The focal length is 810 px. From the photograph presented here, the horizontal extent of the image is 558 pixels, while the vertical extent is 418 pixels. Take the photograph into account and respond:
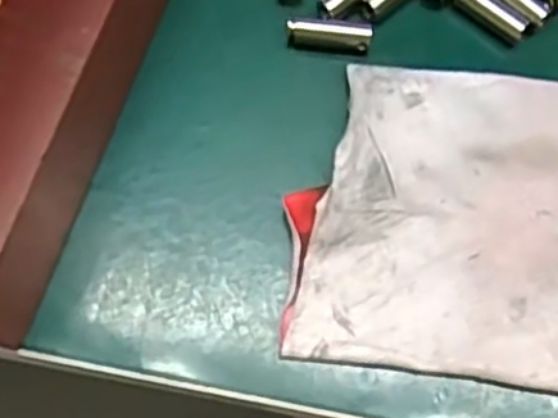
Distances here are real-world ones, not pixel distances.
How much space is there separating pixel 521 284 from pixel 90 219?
0.387 feet

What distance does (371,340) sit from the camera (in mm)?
208

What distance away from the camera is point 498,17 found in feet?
0.78

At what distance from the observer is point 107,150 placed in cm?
23.0

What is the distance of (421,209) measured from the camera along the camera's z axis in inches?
8.60

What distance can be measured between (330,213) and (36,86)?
0.260ft

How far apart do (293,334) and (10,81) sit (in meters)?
0.09

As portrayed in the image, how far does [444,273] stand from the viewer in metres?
0.21

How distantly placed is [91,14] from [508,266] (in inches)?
4.93

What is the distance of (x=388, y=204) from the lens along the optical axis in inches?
8.52

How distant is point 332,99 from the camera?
0.760 feet

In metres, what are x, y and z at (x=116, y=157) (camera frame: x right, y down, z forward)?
(-0.046, -0.015, 0.229)

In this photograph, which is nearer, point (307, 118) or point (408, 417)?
point (408, 417)

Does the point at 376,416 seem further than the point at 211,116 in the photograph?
No

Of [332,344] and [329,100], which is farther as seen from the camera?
[329,100]

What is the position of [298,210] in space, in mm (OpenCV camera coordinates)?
(5, 1, 215)

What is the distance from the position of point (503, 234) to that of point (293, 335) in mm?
63

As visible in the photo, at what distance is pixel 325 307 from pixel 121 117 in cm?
8.0

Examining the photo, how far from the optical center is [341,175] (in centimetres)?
21.2

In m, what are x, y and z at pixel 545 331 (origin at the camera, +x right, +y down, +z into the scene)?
(0.069, 0.032, 0.208)

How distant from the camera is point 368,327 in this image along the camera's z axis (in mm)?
209
